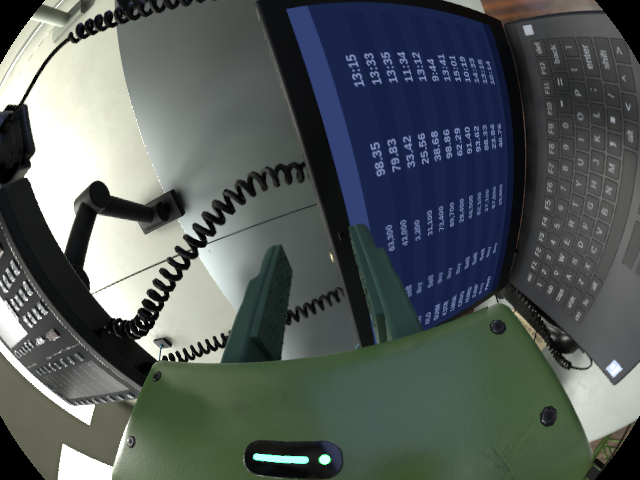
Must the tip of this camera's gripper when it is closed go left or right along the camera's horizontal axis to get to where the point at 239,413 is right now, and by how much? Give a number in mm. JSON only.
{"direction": "left", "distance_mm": 17}

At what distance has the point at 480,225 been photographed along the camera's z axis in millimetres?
166

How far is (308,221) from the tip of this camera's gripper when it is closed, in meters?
0.328

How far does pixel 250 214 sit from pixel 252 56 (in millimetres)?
317

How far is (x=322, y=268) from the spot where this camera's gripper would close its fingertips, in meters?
0.399

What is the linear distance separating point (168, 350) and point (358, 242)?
0.842 metres

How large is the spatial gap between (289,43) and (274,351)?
15.4 cm

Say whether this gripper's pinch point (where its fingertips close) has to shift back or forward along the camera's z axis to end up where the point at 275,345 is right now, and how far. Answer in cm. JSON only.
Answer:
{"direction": "back", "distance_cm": 6.2}

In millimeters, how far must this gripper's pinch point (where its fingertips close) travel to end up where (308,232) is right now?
339

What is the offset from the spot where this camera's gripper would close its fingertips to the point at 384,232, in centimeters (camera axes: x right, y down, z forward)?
(4.5, -0.6, 0.2)

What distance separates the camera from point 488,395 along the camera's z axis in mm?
24

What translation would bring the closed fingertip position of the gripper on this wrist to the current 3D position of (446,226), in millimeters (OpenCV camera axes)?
(103, -12, 11)

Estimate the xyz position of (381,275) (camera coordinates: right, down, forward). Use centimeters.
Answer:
(2.4, 1.4, 8.2)

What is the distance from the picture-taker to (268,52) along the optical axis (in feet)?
0.950

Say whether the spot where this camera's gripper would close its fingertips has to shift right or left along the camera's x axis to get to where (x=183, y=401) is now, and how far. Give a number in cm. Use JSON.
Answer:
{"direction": "left", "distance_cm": 3.5}

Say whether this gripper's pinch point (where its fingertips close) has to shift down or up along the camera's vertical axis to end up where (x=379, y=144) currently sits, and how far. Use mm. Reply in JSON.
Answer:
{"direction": "up", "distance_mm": 59}

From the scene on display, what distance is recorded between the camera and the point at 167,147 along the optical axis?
12.99 inches

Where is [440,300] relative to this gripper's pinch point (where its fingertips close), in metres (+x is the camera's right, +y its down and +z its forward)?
(0.124, 0.061, 0.050)

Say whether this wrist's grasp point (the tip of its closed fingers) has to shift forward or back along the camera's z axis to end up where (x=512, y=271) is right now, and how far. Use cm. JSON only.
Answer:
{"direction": "forward", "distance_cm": 7.3}

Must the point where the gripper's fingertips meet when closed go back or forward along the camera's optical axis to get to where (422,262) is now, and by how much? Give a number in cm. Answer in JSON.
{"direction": "forward", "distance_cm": 2.1}
